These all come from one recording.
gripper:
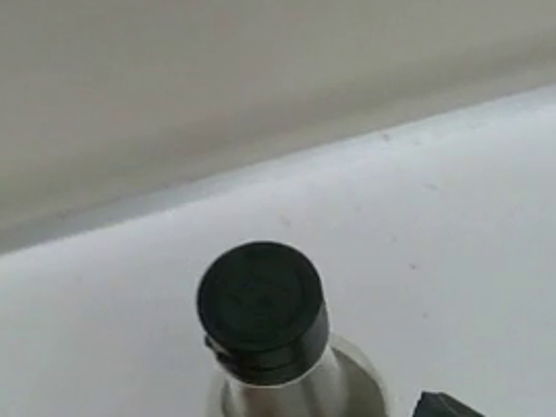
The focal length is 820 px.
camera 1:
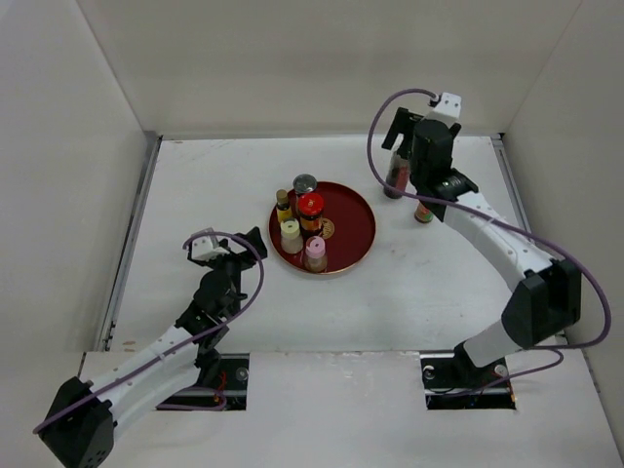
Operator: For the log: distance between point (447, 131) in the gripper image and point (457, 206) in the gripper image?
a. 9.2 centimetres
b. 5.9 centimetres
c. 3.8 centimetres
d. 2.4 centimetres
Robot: b.
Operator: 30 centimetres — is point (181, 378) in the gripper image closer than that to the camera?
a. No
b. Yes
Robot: a.
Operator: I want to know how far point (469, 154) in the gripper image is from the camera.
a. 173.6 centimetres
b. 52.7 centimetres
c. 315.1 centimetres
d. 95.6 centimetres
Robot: b.
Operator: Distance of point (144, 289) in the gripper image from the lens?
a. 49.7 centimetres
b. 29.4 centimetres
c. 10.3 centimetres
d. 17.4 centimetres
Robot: a.
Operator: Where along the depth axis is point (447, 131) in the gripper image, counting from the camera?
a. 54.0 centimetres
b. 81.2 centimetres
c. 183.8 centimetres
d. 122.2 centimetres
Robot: a.
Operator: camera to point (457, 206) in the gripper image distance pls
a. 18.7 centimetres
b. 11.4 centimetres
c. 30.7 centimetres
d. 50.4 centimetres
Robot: d.
